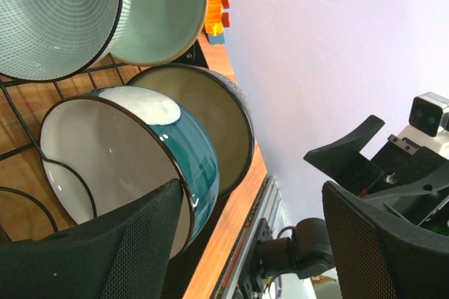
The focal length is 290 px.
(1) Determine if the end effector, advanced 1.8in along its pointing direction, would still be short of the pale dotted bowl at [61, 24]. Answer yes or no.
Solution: yes
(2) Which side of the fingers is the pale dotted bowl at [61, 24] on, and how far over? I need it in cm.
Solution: 11.9cm left, roughly.
